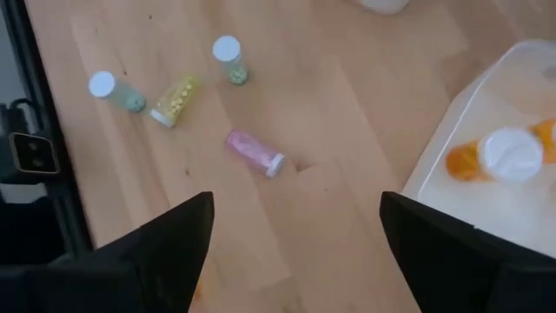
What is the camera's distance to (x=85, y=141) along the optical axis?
32.6 cm

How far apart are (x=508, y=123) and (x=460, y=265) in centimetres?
31.4

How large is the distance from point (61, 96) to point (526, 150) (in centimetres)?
48.1

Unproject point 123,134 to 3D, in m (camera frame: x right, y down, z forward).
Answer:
(-0.178, -0.026, 0.324)

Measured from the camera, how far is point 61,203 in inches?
12.35

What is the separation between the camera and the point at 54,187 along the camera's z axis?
31.3cm

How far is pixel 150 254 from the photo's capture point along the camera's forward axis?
59mm

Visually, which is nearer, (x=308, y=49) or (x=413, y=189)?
(x=413, y=189)

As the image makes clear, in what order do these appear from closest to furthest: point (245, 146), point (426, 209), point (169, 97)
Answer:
1. point (426, 209)
2. point (245, 146)
3. point (169, 97)

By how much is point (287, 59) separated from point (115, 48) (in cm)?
21.0

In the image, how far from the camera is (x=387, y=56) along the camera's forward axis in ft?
1.050

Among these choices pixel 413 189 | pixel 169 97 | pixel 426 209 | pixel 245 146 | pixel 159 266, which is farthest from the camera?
pixel 169 97

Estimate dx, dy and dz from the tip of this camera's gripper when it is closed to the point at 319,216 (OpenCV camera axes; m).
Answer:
(0.033, 0.044, 0.190)

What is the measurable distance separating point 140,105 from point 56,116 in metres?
0.110

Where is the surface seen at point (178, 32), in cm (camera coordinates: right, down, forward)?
(-12.0, -15.0, 33.8)

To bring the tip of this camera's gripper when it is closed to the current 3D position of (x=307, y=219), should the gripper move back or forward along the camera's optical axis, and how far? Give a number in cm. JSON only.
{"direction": "forward", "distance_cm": 19.0}

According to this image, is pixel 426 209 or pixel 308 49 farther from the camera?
pixel 308 49

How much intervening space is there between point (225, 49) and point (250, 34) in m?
0.082

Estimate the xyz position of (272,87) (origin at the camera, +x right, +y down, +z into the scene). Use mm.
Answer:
(-6, -80, 322)

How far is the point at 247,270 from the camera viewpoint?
0.295 m

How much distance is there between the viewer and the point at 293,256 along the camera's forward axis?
295 mm

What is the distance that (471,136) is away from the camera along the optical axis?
0.302m

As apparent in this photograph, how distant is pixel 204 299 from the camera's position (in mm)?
294

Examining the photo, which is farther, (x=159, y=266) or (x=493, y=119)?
(x=493, y=119)

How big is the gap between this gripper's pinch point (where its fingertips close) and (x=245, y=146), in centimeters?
19.4

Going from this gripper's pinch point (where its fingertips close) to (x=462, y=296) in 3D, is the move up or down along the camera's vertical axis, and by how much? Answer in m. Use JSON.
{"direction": "down", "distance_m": 0.017}

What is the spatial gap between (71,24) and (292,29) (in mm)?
276
